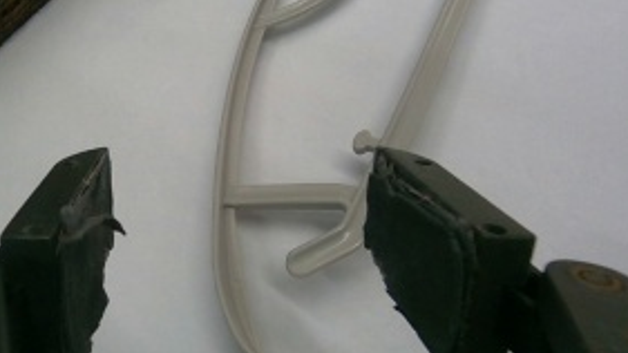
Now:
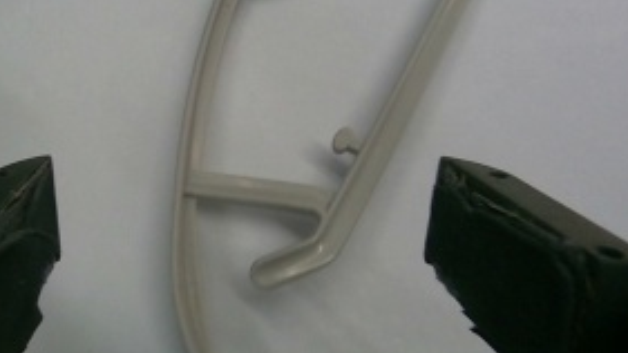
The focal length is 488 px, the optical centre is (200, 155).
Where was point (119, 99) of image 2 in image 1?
[165, 139]
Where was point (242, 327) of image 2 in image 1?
[287, 322]
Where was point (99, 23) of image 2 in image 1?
[145, 82]
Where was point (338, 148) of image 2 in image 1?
[358, 149]
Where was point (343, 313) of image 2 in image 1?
[383, 300]
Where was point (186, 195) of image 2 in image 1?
[225, 206]
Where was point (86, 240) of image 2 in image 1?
[142, 259]
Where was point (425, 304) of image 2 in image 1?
hidden
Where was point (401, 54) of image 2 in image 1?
[413, 65]
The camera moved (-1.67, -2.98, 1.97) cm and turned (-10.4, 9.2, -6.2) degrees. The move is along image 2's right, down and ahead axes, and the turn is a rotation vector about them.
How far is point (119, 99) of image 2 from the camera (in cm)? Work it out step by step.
Same point in image 1: (165, 139)
Lens distortion: small
Without the rotation = (165, 139) rotated by (10.4, -9.2, 6.2) degrees = (90, 39)
Disparity in y = 39 - 99 = -60 px
Pixels from centre = 39 - 155 = -116 px
Depth = (focal length * move down - pixels from centre * move ahead) / disparity = (488 * (-2.98) - (-116) * 1.97) / (-60) = (-1454.24 - (-228.52)) / (-60) = -1225.72 / (-60) = 20.4 cm
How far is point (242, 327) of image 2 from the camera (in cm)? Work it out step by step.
Same point in image 1: (287, 322)
Lens distortion: small
Without the rotation = (287, 322) rotated by (10.4, -9.2, 6.2) degrees = (193, 230)
Disparity in y = 230 - 327 = -97 px
Pixels from centre = 230 - 155 = 75 px
Depth = (focal length * move down - pixels from centre * move ahead) / disparity = (488 * (-2.98) - 75 * 1.97) / (-97) = (-1454.24 - 147.75) / (-97) = -1601.99 / (-97) = 16.5 cm
